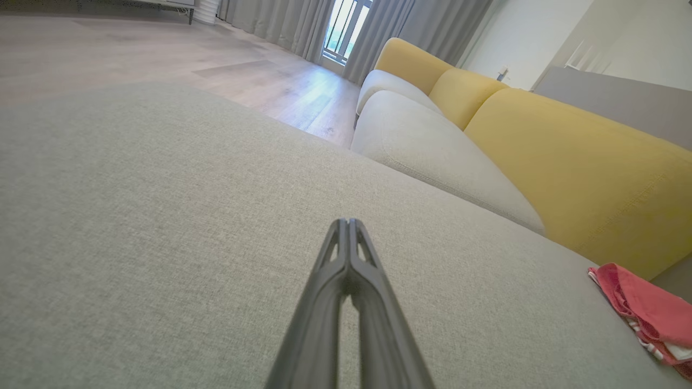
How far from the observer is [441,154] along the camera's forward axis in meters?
0.745

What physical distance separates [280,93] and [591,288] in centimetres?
183.5

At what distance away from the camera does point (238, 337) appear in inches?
5.88

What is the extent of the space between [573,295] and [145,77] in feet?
5.335

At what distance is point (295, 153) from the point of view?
1.130 ft

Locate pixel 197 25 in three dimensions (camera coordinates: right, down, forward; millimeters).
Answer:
(-1384, -1689, 2388)

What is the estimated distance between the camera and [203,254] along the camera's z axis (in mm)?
177

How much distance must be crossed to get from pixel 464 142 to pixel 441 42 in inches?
108.95

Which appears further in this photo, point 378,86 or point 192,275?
point 378,86

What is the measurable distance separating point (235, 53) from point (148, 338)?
253.9 centimetres

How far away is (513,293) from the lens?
29.1 cm

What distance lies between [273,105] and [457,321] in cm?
158.8

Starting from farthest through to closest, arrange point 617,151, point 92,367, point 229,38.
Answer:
point 229,38 > point 617,151 > point 92,367

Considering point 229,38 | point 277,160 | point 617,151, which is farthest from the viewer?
point 229,38

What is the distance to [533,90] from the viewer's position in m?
1.604

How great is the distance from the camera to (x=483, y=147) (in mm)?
1315

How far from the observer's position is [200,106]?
346 mm

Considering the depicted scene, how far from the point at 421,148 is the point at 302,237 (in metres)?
0.581

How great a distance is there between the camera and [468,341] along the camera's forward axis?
0.709ft

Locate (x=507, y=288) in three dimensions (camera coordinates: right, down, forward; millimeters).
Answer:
(184, 93, 295)

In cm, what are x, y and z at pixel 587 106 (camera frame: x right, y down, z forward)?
(112.5, -46.4, 117.8)

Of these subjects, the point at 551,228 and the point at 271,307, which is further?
the point at 551,228

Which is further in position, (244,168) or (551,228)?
(551,228)
